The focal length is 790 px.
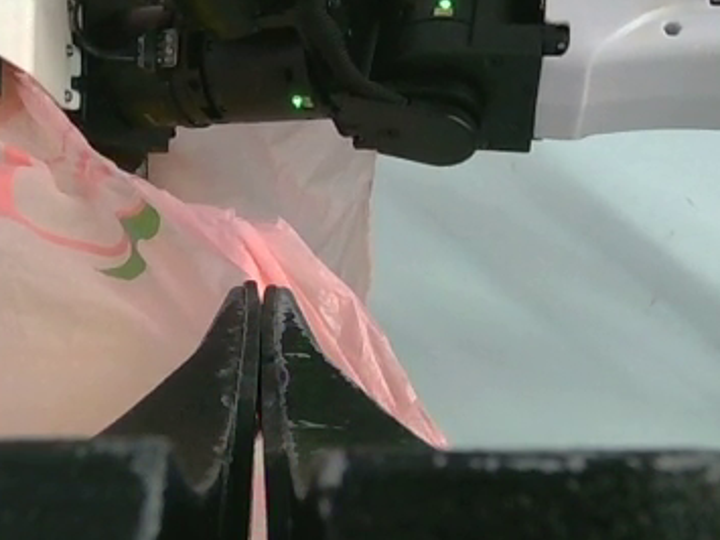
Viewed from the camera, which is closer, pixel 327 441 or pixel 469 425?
pixel 327 441

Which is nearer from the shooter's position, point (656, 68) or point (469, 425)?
point (656, 68)

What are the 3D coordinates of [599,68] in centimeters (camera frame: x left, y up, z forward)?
(-8.2, 7.0, 27.3)

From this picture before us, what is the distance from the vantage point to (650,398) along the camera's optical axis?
1.755 feet

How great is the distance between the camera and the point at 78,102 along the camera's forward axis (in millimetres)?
316

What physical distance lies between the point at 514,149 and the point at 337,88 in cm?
7.0

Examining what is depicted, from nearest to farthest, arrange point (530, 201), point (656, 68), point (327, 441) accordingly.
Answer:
point (327, 441), point (656, 68), point (530, 201)

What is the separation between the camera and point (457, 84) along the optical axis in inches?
11.01

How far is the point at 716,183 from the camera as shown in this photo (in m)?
0.645

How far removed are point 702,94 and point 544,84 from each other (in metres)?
0.055

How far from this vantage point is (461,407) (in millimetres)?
480

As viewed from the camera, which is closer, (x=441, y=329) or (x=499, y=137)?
(x=499, y=137)

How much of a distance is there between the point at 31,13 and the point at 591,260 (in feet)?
1.360

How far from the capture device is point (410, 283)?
501mm

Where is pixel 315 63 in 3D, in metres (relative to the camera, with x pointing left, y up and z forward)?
(0.017, 0.078, 0.288)

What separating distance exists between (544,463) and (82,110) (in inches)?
12.84

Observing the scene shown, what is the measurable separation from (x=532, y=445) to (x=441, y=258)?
0.127 meters

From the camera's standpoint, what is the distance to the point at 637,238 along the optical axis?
0.588m

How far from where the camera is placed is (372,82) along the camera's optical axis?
284mm

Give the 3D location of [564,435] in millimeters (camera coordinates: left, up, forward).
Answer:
(-124, -100, 499)

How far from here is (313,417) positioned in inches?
3.39

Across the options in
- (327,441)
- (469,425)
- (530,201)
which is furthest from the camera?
(530,201)

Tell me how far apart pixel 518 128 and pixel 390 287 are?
8.56 inches
